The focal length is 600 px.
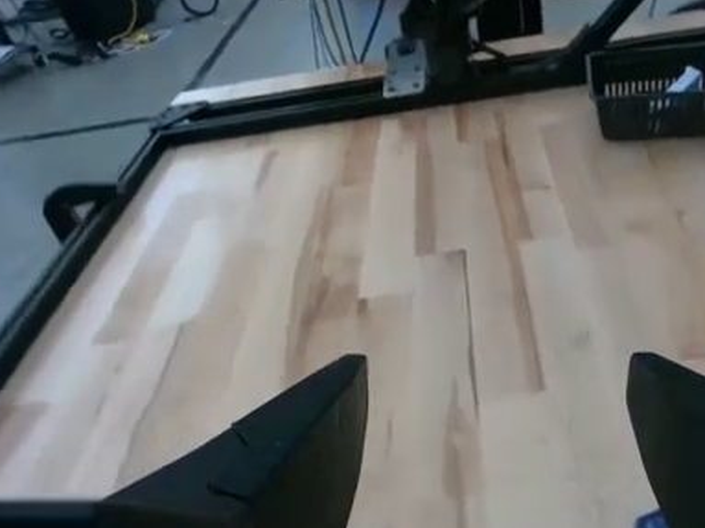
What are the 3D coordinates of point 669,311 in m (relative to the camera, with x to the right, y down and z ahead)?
(0.216, 0.033, 0.379)

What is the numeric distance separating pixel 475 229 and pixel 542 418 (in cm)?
20.1

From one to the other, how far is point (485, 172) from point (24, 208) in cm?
269.7

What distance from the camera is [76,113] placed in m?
3.559

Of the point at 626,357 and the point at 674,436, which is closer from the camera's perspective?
the point at 674,436

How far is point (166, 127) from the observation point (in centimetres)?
78.1

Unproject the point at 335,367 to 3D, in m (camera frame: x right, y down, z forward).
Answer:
(-0.002, 0.017, 0.099)

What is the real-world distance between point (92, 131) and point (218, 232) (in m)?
3.018

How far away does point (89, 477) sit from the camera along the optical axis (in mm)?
406

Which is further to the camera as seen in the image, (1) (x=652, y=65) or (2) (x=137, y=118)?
(2) (x=137, y=118)

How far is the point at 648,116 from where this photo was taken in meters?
0.527

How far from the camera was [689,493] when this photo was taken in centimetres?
7.8

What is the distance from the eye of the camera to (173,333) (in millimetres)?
496

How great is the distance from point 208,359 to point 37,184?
2.843 m

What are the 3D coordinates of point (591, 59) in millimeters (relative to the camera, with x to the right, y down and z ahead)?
(248, -213, 591)

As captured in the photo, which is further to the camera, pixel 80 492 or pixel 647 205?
pixel 647 205

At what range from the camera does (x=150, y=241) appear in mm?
612

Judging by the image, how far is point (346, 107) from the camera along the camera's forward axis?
2.364 ft

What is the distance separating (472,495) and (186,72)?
3.730 m

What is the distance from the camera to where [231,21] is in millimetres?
4266

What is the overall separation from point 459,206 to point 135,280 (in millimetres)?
297

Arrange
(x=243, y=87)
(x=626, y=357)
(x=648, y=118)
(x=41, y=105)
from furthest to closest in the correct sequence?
(x=41, y=105), (x=243, y=87), (x=648, y=118), (x=626, y=357)

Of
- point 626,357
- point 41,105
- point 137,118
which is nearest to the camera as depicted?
point 626,357
